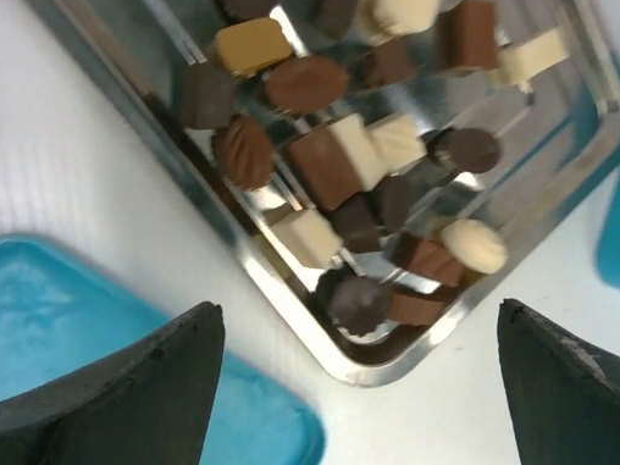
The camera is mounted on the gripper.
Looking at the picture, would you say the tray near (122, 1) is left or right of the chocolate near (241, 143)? left
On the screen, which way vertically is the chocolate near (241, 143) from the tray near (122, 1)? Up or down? down
